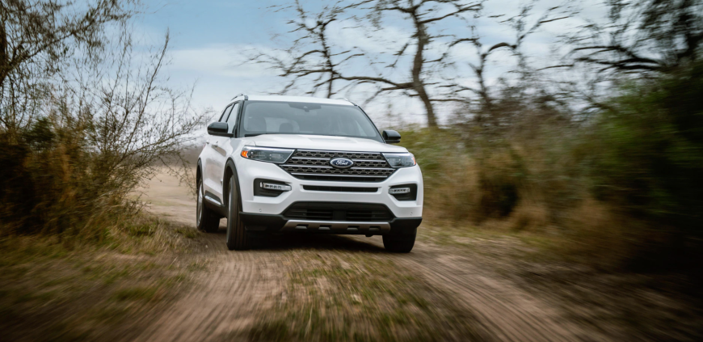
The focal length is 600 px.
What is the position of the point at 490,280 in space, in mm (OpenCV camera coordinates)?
(1218, 965, 5309)

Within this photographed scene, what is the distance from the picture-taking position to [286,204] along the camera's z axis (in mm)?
6085

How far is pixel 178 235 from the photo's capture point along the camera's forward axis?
8214 millimetres

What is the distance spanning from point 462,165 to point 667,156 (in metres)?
6.39

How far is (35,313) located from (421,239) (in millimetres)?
5599

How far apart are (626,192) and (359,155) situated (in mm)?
2568

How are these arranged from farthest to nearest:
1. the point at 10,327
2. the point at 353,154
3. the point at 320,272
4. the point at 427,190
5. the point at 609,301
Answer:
the point at 427,190, the point at 353,154, the point at 320,272, the point at 609,301, the point at 10,327

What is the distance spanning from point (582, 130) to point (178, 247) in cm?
543

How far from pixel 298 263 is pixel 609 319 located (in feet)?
9.46

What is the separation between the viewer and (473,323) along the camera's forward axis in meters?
3.78

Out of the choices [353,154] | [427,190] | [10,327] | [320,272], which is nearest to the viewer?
[10,327]

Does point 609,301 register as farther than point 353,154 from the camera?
No

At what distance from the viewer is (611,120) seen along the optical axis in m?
5.74

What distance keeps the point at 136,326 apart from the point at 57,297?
0.89m

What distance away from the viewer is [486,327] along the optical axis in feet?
12.2

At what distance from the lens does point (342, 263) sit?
588 centimetres

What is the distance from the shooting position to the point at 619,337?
3.59 metres

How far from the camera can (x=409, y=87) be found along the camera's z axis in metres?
18.6

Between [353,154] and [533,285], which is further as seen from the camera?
[353,154]

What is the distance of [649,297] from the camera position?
15.1 feet

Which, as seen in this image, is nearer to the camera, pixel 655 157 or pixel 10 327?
pixel 10 327

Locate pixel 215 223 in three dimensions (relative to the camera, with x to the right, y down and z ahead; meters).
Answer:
(-2.08, 0.80, 9.24)

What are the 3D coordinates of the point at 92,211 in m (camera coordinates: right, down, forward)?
(-2.86, 0.45, 6.69)
